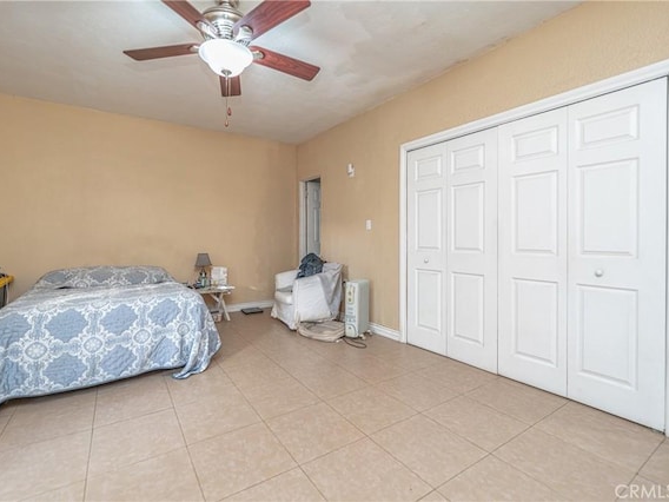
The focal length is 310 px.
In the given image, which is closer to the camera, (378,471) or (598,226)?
(378,471)

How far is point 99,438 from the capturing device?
1725 millimetres

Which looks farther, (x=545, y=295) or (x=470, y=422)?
(x=545, y=295)

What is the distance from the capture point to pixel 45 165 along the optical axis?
11.3 feet

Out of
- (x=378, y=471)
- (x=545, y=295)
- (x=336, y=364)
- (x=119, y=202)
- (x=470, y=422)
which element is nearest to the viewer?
(x=378, y=471)

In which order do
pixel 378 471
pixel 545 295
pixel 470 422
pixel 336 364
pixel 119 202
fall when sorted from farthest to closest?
pixel 119 202 > pixel 336 364 > pixel 545 295 > pixel 470 422 > pixel 378 471

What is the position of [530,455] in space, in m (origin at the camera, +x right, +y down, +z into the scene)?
(1.01, 1.06, 1.69)

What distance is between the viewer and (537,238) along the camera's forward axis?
2.42 m

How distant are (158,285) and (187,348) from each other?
0.97m

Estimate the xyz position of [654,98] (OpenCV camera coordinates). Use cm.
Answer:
(183, -88, 192)

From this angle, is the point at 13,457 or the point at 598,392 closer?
the point at 13,457

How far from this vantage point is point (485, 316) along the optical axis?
2755 mm

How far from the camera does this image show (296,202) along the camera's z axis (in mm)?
5322

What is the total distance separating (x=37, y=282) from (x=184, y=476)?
10.5 feet

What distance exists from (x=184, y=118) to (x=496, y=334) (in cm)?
428

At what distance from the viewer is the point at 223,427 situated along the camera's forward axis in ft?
6.09

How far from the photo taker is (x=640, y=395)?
198 cm

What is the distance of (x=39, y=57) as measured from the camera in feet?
8.38

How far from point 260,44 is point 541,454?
3.28 meters

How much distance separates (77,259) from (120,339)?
2032 mm

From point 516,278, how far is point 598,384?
821 millimetres

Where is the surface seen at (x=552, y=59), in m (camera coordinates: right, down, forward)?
(1.52, -1.34, 2.29)

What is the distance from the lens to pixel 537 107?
2.37 m
